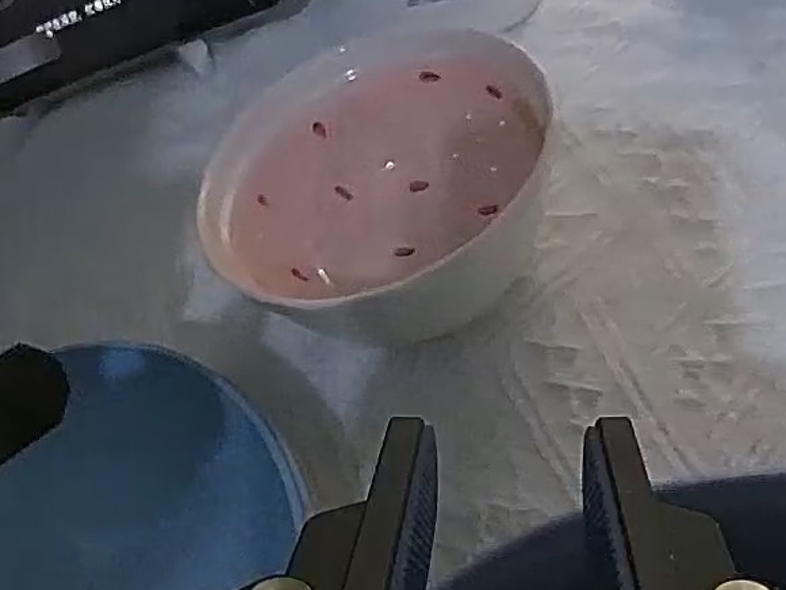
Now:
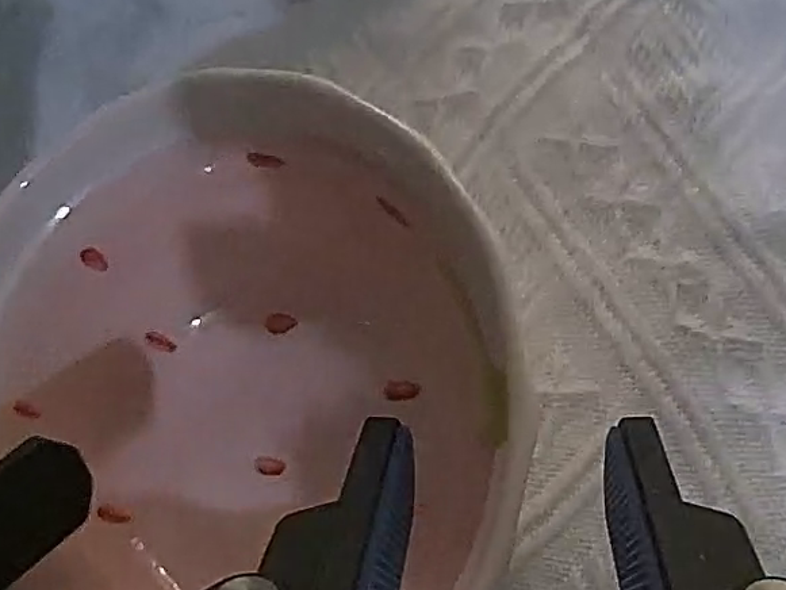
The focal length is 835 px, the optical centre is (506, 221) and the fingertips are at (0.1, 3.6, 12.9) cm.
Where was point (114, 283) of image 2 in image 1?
[324, 147]
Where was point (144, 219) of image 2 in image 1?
[348, 110]
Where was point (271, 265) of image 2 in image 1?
[423, 139]
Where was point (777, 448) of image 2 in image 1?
[694, 237]
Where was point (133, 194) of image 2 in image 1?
[348, 94]
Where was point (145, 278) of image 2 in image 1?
[343, 147]
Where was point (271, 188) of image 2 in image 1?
[430, 93]
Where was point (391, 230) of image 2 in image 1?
[494, 103]
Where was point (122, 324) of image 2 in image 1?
[323, 174]
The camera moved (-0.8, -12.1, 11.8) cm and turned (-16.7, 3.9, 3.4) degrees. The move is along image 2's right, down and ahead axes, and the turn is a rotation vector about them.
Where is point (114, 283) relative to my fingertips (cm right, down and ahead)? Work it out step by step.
Match in image 1: (324, 147)
Lens distortion: noticeable, but triangulation still works here
Corrected for the turn = (324, 147) rotated by (16.7, -3.9, -3.4) degrees = (236, -102)
Disparity in y = -102 − 283 = -385 px
Pixels from centre = -102 − 221 = -323 px
Depth = (focal length × move down − pixels from centre × move ahead) ÷ disparity = (835 × (-12.1) − (-323) × 11.8) ÷ (-385) = (-10103.5 − (-3811.4)) ÷ (-385) = -6292.1 ÷ (-385) = 16.3 cm
Right of the camera ≈ -8.3 cm
Down from the camera ≈ 1.3 cm
Offset = (right, down, depth) − fingertips = (-8.3, 1.3, 16.3) − (0.1, 3.6, 12.9) = (-8.4, -2.3, 3.4) cm
Between the fingers? no
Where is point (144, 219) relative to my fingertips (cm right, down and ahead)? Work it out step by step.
Match in image 1: (348, 110)
Lens distortion: noticeable, but triangulation still works here
Corrected for the turn = (348, 110) rotated by (16.7, -3.9, -3.4) degrees = (257, -147)
Disparity in y = -147 − 219 = -366 px
Pixels from centre = -147 − 221 = -368 px
Depth = (focal length × move down − pixels from centre × move ahead) ÷ disparity = (835 × (-12.1) − (-368) × 11.8) ÷ (-366) = (-10103.5 − (-4342.4)) ÷ (-366) = -5761.1 ÷ (-366) = 15.7 cm
Right of the camera ≈ -7.3 cm
Down from the camera ≈ 0.0 cm
Offset = (right, down, depth) − fingertips = (-7.3, 0.0, 15.7) − (0.1, 3.6, 12.9) = (-7.4, -3.6, 2.8) cm
Between the fingers? no
